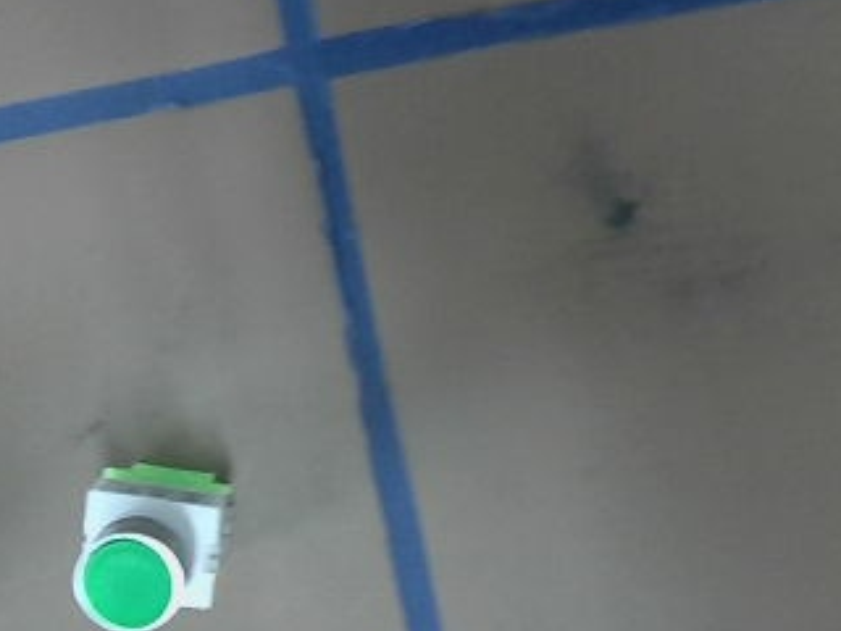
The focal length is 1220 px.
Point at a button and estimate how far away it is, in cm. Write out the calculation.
Location: (145, 561)
Edge pixels: (74, 584), (182, 584)
Size in the image = 182 - 74 = 108 px
Physical size ~ 2.7 cm
Distance from the camera = focal length * physical size / size in the image = 1220 * 2.7 / 108 = 30.5 cm
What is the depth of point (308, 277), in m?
0.350
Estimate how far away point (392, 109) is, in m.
0.340
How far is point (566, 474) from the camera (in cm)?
36.0
